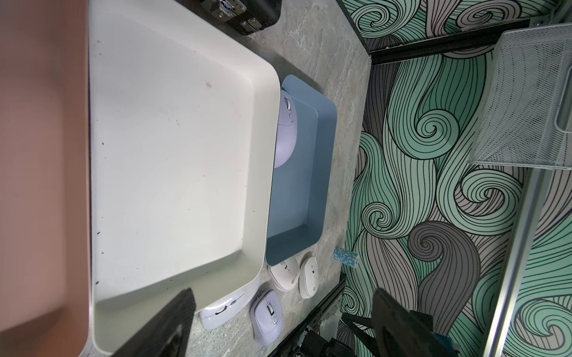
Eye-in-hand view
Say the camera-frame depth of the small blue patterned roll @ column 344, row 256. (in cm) Roughly 61.4 cm.
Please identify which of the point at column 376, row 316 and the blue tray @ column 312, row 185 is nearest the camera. The point at column 376, row 316.
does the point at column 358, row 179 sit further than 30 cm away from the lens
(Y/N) Y.
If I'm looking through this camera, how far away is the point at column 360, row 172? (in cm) Roughly 72.2 cm.
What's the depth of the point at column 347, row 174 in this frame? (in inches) Roughly 24.5 in.
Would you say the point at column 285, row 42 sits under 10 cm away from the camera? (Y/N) N.
